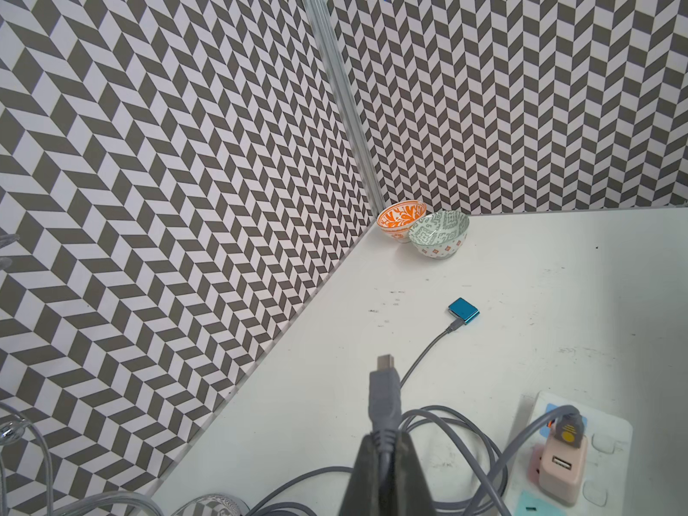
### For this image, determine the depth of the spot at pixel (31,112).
Somewhere near 0.344 meters.

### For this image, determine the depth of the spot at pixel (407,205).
Somewhere near 0.679 meters.

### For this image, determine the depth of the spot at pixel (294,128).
Somewhere near 0.609 meters.

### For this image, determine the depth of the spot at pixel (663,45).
Somewhere near 0.418 meters.

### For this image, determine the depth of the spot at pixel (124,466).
Somewhere near 0.394 meters.

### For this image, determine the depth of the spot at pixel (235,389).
Somewhere near 0.513 meters.

